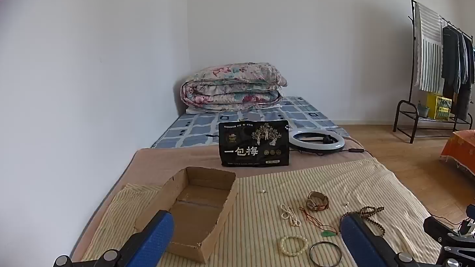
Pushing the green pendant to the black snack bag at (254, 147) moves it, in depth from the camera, farther
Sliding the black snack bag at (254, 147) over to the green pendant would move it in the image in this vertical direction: down.
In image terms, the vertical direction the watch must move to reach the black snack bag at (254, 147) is up.
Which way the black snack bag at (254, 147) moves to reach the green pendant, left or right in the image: right.
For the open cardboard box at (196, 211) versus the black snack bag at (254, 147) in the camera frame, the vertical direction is down.
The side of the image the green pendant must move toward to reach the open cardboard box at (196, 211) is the left.
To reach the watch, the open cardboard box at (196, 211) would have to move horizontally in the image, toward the right.
